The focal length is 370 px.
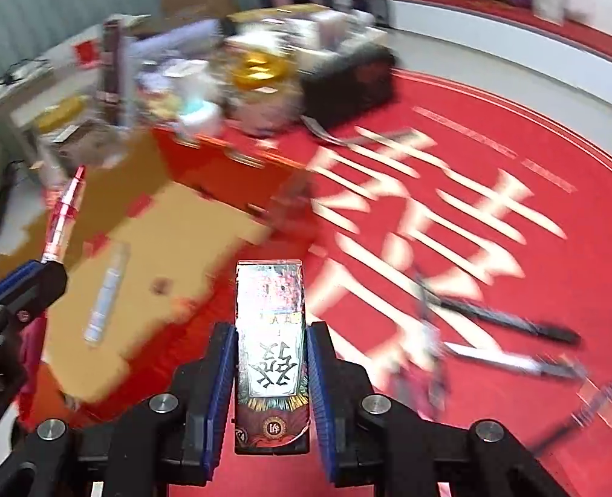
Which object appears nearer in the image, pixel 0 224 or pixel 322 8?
pixel 322 8

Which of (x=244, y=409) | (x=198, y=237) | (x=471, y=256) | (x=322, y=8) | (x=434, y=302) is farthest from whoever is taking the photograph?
(x=322, y=8)

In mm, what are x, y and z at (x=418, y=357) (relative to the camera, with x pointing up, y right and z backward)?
(-84, 88, -272)

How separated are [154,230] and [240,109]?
212 mm

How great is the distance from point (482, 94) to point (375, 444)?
60.5 centimetres

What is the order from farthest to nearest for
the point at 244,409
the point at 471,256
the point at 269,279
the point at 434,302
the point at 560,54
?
1. the point at 560,54
2. the point at 471,256
3. the point at 434,302
4. the point at 269,279
5. the point at 244,409

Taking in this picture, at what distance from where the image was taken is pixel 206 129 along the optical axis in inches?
20.58

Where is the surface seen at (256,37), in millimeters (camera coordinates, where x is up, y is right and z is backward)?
(362, -78, -563)

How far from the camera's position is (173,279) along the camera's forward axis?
0.361 meters

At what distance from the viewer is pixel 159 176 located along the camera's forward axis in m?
0.458

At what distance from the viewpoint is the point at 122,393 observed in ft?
0.704

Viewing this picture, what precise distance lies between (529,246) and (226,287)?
0.932 ft

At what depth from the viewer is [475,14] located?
138.2cm

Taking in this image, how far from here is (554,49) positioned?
117.2cm

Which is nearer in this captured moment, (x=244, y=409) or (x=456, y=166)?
(x=244, y=409)

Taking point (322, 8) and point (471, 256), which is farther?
point (322, 8)

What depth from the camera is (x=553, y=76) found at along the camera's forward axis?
126.5cm

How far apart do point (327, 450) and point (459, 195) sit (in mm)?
363

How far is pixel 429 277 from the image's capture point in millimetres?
318

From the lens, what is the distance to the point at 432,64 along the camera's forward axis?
1493mm

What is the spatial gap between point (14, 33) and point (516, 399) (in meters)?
2.512

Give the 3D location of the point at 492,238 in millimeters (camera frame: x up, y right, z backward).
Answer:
(9, 184, -335)

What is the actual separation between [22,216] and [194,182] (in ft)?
4.792
